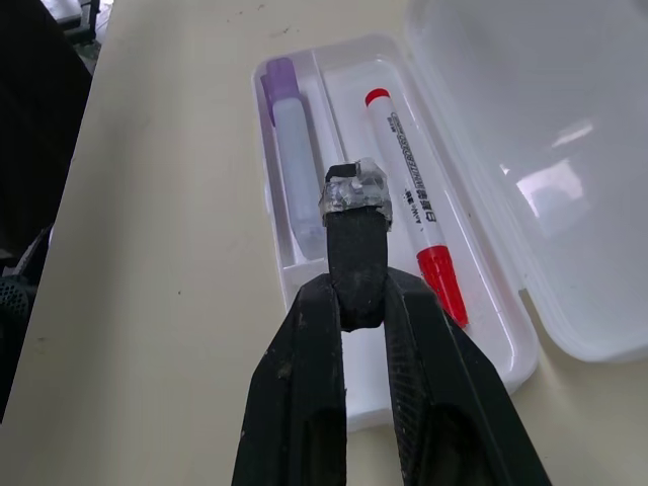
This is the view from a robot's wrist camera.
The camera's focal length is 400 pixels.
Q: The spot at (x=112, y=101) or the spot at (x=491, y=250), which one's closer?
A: the spot at (x=491, y=250)
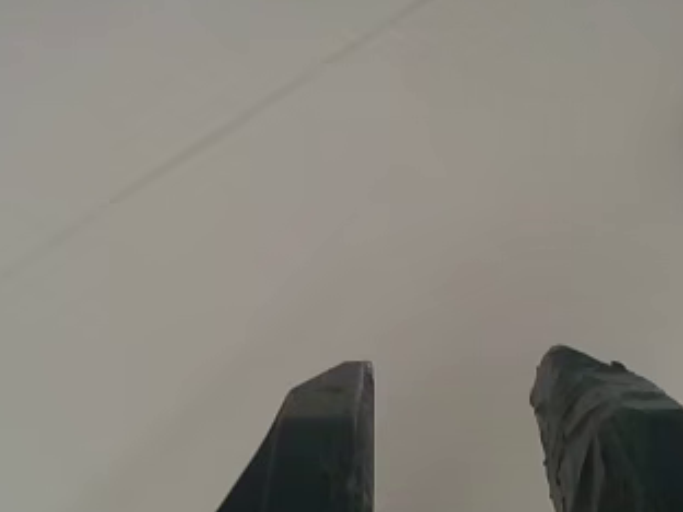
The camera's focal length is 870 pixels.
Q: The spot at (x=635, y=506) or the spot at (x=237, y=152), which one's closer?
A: the spot at (x=635, y=506)
